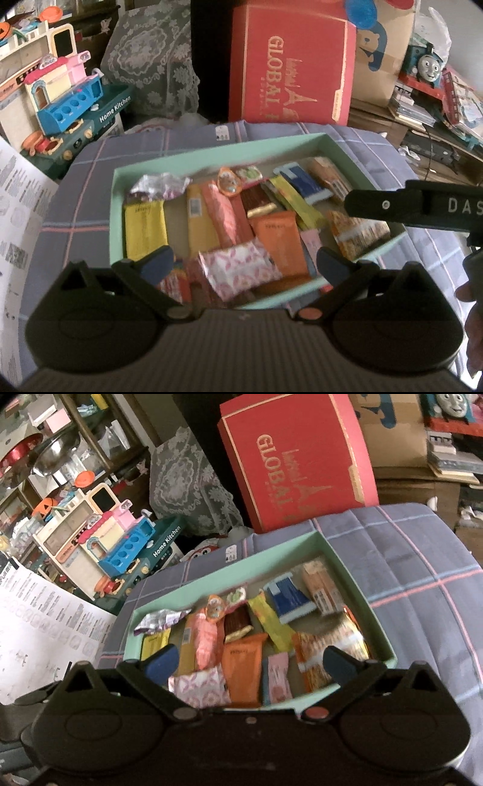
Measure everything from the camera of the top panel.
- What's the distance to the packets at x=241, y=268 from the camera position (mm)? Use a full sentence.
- From where the picture was taken, the packets at x=241, y=268 is about 239 millimetres away.
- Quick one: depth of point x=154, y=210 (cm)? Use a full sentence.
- From where the picture was taken, point x=154, y=210 is about 30 centimetres away.
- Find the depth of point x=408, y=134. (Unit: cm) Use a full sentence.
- The distance from the camera to point x=408, y=134 is 73 centimetres.
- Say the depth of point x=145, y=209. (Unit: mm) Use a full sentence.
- Point x=145, y=209 lies at roughly 299 millimetres from the camera.
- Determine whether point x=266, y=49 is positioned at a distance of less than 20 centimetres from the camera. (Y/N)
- N
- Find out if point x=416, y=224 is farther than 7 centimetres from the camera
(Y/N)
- Y
